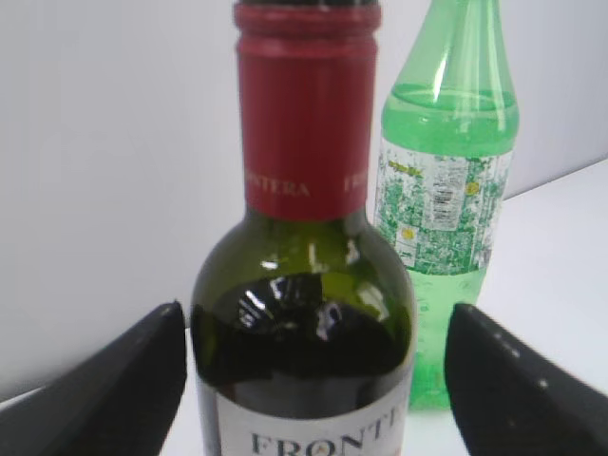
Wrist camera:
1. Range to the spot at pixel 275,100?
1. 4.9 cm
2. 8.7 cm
2
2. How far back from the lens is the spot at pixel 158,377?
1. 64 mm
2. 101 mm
2
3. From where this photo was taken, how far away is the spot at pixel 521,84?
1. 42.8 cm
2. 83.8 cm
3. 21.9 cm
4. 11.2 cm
1
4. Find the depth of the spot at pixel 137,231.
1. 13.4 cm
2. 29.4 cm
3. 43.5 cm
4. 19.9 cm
2
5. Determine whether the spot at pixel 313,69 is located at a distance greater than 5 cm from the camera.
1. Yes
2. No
1
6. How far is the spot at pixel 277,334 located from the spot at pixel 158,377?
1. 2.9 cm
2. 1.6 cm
1
